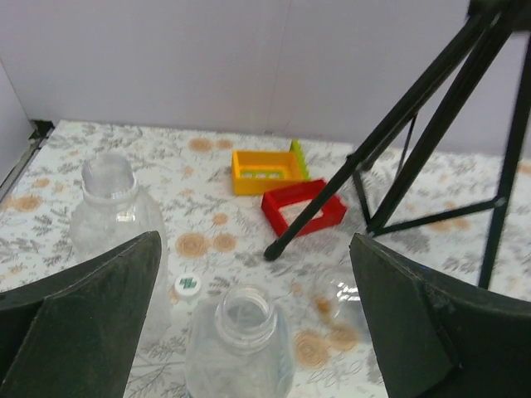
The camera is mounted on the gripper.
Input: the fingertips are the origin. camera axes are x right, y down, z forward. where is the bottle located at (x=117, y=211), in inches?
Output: (-3.3, -0.5, 1.9)
